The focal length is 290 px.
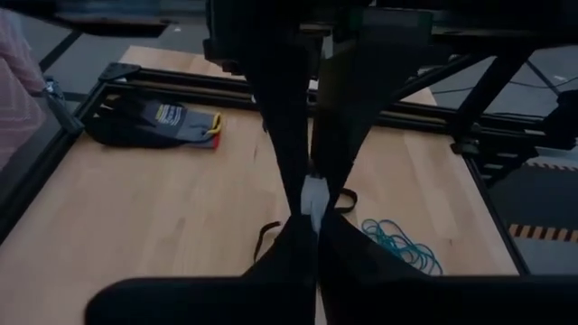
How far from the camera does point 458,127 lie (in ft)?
2.020

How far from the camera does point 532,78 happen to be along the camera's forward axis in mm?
2455

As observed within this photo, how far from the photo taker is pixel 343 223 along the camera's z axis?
3.43 inches

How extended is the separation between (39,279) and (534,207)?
6.237ft

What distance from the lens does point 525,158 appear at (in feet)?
2.160

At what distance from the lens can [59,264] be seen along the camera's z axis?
1.177 feet

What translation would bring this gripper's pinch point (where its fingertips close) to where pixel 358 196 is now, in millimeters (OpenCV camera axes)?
(102, 33, 380)

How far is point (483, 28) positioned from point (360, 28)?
0.045m

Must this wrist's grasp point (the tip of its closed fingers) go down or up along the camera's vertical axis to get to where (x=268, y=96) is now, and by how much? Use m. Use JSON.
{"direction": "up", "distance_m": 0.041}

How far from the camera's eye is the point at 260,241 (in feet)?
1.350

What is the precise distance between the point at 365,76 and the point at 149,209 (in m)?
0.415

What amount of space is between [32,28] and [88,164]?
2326 millimetres

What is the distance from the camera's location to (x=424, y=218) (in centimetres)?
47.8

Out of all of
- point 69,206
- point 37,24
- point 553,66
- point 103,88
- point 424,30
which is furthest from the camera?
point 553,66

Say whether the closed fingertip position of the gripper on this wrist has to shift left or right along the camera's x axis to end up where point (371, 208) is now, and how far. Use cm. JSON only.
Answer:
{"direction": "right", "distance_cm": 12.2}

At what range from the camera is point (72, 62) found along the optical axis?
1.813m

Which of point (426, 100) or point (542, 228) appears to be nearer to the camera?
point (426, 100)

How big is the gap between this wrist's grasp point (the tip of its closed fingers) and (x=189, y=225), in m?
0.350

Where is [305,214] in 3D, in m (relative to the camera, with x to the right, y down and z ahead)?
(0.005, 0.016, 0.095)

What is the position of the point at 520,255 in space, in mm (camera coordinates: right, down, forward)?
(364, 144, 458)

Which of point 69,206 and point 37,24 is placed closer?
point 69,206

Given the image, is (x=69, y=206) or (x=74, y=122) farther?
(x=74, y=122)

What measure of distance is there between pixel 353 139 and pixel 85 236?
1.384 ft

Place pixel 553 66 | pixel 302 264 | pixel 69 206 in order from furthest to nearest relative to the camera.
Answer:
pixel 553 66, pixel 69 206, pixel 302 264

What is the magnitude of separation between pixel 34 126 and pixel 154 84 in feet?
2.924

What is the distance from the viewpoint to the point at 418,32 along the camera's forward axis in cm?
9.1

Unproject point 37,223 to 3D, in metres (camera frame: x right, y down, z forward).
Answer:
(-0.339, 0.078, 0.387)
